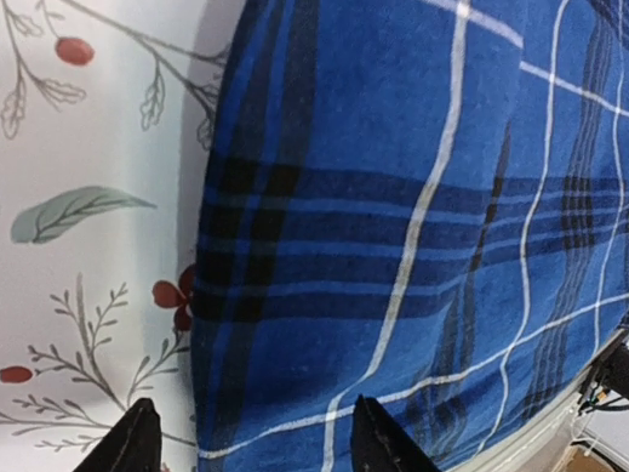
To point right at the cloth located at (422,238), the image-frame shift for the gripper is up.
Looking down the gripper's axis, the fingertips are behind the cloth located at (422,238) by 23 mm.
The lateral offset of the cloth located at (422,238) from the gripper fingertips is 42 mm right.
